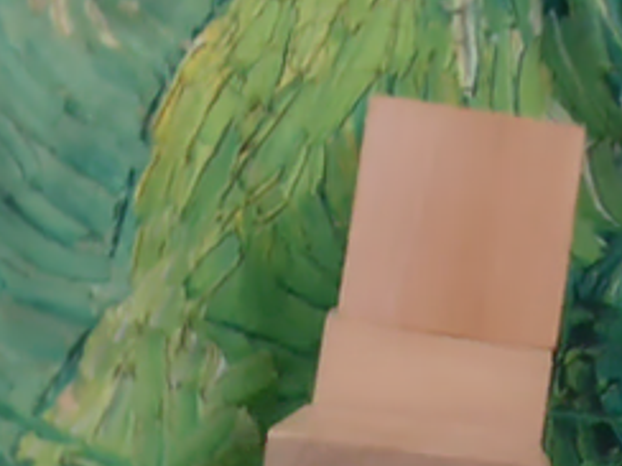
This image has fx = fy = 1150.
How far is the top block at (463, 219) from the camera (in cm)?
29.9
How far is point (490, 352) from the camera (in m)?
0.298
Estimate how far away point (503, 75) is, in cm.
36.1
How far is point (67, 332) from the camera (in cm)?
34.8
